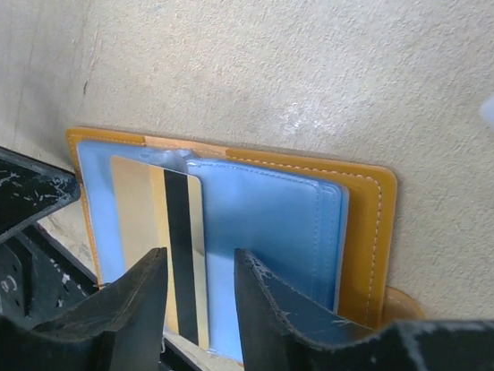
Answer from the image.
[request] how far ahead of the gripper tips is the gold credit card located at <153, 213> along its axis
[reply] 3.0 cm
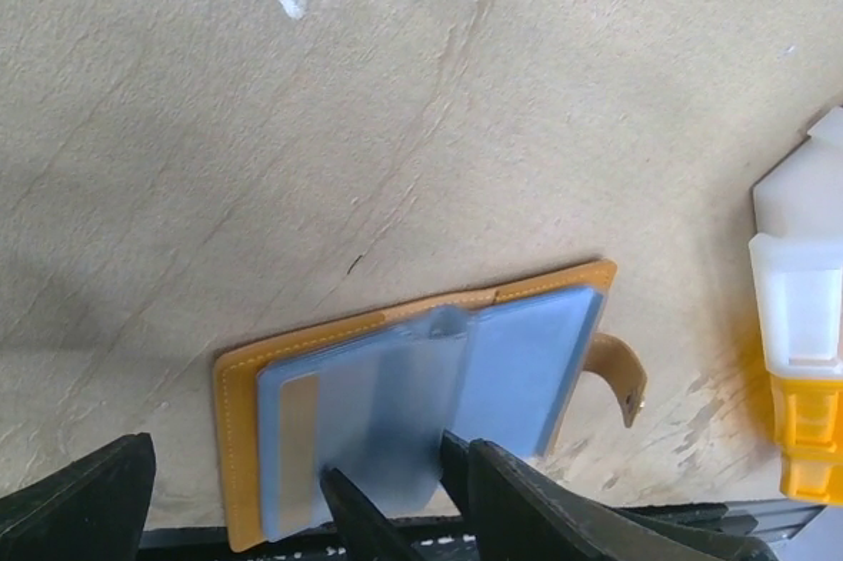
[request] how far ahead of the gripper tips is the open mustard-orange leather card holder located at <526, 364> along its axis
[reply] 7.6 cm
